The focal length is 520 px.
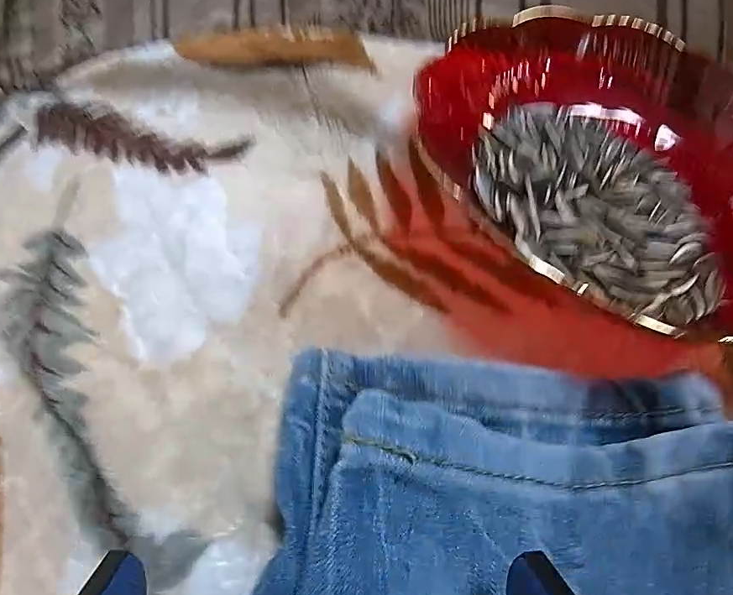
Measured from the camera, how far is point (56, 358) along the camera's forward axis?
0.651 feet

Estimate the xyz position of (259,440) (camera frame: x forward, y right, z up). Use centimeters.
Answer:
(18.1, -4.0, -5.2)

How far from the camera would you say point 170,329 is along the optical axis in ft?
0.708

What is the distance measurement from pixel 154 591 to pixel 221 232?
0.543 ft

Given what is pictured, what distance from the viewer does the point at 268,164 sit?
263 millimetres

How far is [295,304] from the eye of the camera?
0.211 metres

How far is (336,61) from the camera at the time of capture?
25.2 centimetres

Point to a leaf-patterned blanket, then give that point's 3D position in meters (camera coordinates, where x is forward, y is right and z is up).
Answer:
(75, 279), at (0.242, -0.152, 0.016)

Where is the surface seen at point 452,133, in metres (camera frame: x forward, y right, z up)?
(0.219, 0.038, 0.074)

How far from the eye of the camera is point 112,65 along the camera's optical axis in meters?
0.339

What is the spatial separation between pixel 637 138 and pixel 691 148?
3.2cm

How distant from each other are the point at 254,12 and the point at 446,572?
1.155ft

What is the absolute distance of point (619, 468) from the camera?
0.141m

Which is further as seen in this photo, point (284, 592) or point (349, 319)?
point (349, 319)

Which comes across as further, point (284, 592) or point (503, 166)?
point (503, 166)

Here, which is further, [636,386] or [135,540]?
[636,386]

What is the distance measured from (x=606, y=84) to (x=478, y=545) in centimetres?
24.2

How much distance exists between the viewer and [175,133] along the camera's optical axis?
296 mm
